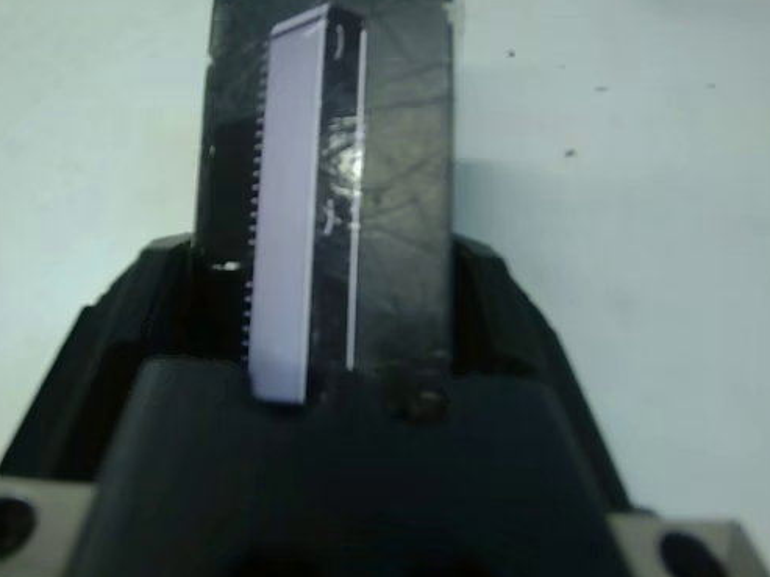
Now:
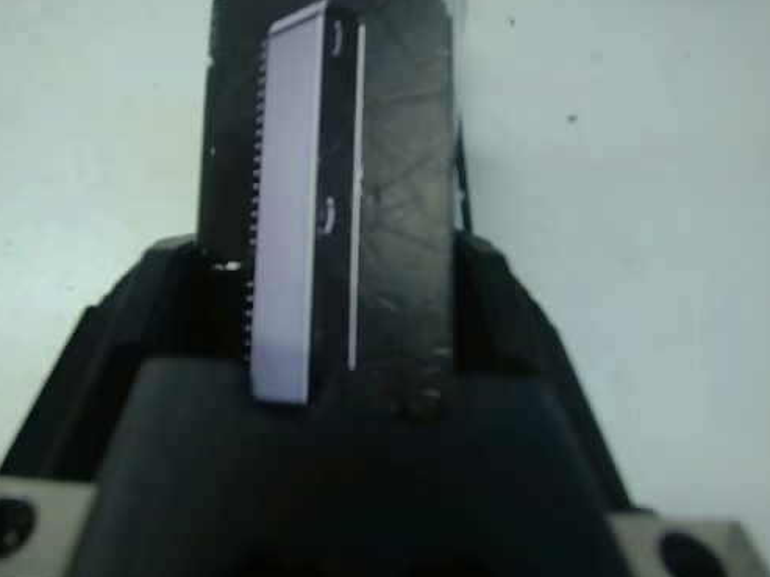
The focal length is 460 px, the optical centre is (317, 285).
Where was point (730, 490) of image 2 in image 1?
hidden
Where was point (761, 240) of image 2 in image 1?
[761, 291]
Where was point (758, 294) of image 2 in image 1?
[753, 352]
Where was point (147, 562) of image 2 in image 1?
on the gripper
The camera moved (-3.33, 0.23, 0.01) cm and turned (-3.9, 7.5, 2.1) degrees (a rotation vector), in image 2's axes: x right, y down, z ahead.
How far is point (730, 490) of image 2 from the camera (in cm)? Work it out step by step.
Match in image 1: hidden, so can't triangulate
Depth by eye ≈ 12.4 cm
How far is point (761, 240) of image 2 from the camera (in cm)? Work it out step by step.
Match in image 1: (761, 291)
Lens distortion: too large to triangulate
Depth by eye ≈ 14.6 cm
